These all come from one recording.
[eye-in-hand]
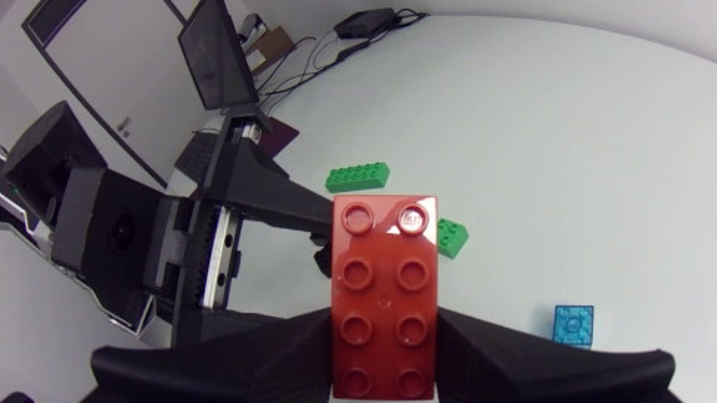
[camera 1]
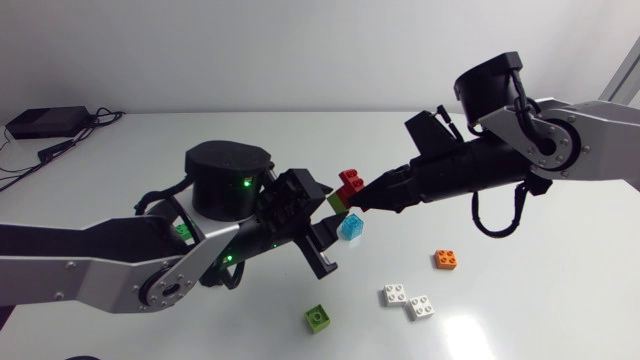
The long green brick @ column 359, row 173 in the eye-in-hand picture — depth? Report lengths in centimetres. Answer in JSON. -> {"estimate_cm": 46.9}
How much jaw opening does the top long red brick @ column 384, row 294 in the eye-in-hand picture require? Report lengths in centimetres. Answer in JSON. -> {"estimate_cm": 3.1}
